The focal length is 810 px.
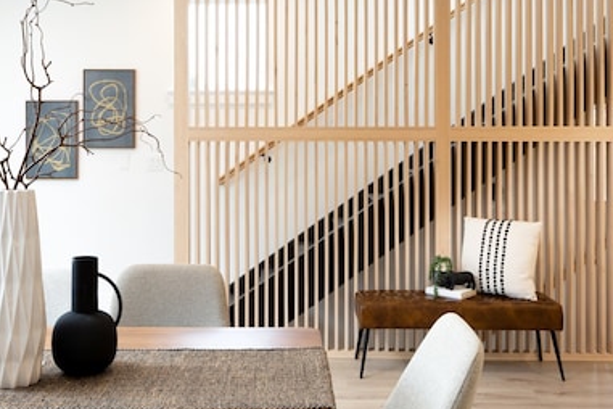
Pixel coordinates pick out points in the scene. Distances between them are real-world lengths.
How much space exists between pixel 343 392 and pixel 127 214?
2617 mm

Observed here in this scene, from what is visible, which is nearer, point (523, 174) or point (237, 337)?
point (237, 337)

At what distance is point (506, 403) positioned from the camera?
4.14 m

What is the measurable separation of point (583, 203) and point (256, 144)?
2021mm

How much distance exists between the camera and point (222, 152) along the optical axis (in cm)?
533

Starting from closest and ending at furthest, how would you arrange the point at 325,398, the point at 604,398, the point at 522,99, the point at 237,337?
the point at 325,398 → the point at 237,337 → the point at 604,398 → the point at 522,99

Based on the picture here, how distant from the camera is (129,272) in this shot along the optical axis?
2.92 meters

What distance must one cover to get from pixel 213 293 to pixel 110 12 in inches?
151

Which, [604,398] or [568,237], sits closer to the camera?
[604,398]

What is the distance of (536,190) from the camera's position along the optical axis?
17.2 feet

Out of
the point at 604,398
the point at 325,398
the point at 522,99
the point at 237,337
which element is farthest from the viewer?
the point at 522,99

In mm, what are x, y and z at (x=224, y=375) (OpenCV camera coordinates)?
(-202, 420, 1974)

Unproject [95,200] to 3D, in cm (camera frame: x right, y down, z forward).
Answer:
(-163, -3, 616)

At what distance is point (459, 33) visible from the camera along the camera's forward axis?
5.01m

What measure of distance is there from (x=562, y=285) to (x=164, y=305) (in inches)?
120

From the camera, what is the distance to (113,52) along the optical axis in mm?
6095

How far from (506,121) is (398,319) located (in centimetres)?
144

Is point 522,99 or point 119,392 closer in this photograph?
point 119,392

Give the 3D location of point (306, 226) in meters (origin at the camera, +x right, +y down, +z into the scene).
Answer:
(0.00, 0.13, 4.97)

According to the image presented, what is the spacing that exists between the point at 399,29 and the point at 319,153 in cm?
103

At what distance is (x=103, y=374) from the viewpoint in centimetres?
196

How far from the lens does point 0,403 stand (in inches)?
67.1

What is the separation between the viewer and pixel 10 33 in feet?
20.0
